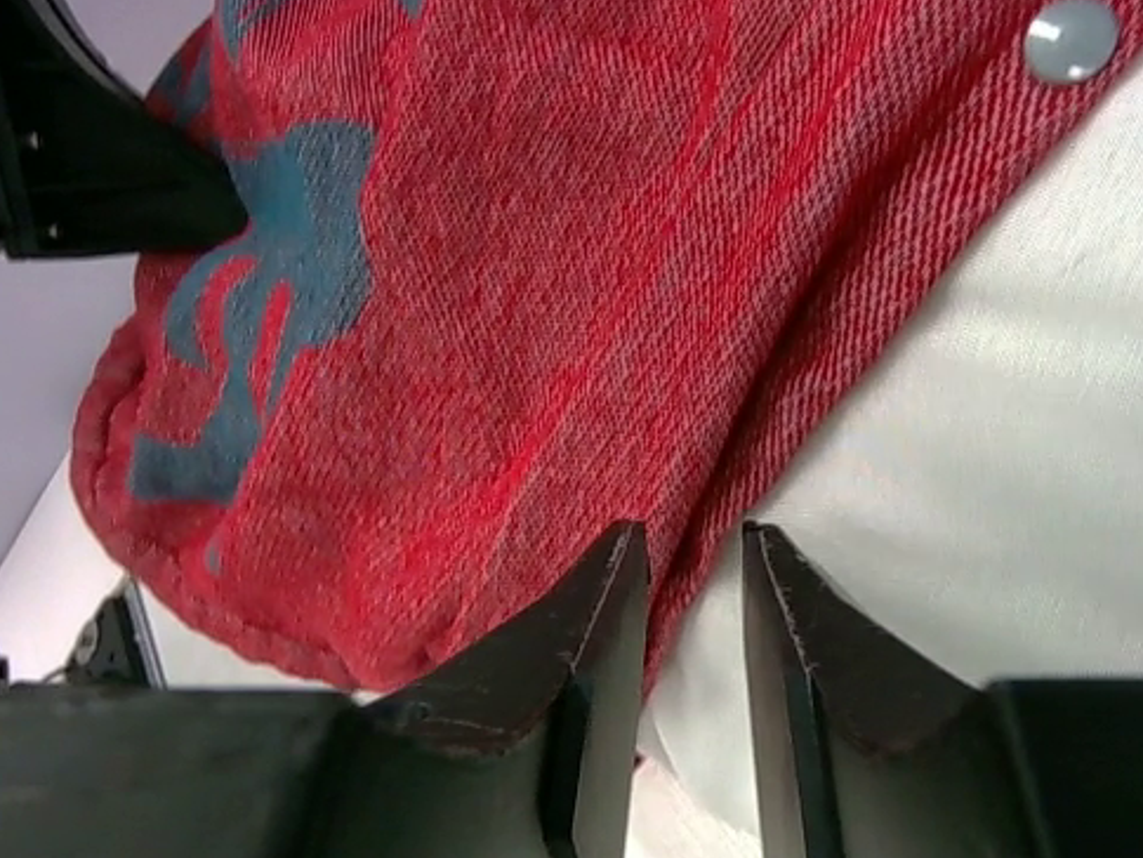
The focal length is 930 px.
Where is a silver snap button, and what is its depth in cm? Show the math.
Location: (1071, 36)
Endpoints: (1026, 40), (1118, 40)
Size in the image = 1118 − 1026 = 92 px
Physical size ≈ 1.1 cm
Depth = focal length × physical size / size in the image = 930 × 1.1 / 92 = 11.1 cm
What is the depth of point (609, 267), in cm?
17.3
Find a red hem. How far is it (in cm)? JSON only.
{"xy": [965, 199], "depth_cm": 12.6}
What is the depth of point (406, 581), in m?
0.218
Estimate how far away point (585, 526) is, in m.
0.170
